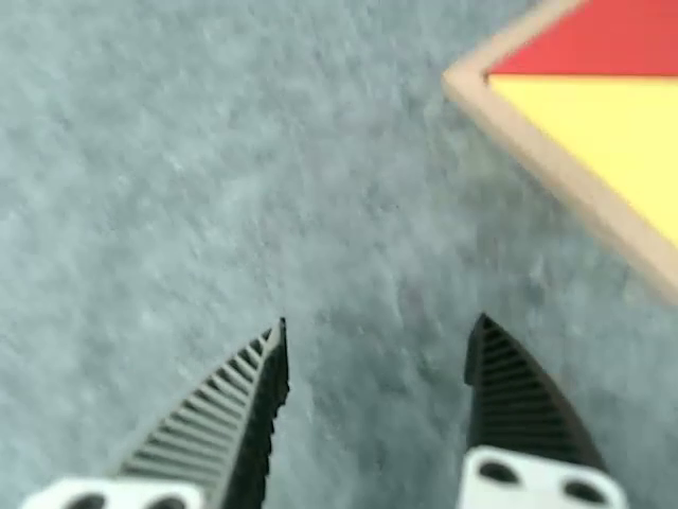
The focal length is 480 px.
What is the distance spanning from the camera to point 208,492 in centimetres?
7.2

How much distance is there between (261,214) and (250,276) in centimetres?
2.4

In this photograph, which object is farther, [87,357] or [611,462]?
[87,357]

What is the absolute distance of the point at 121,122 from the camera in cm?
20.1

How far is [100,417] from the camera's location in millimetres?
156

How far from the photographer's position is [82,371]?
0.531 ft

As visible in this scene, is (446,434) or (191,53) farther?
(191,53)

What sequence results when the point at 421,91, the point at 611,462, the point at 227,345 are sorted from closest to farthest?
the point at 611,462
the point at 227,345
the point at 421,91

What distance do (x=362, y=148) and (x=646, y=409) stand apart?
0.397 ft

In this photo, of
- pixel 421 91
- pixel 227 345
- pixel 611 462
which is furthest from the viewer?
pixel 421 91

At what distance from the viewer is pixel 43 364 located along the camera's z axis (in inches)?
6.46

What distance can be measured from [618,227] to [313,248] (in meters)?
0.10

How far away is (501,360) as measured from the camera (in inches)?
4.03

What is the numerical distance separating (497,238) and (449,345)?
3.9 cm

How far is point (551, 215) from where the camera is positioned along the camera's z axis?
0.16m

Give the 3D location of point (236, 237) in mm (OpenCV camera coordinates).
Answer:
(-33, -4, 172)

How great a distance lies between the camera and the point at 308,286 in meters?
0.16

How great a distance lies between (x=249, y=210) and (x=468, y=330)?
86mm

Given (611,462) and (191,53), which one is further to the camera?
(191,53)

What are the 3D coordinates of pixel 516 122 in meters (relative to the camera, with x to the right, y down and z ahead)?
(0.064, -0.043, 0.165)

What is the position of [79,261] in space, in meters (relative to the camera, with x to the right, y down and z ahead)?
(-0.090, 0.004, 0.176)

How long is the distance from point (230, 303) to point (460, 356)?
0.251 feet

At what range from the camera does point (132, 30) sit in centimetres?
22.0
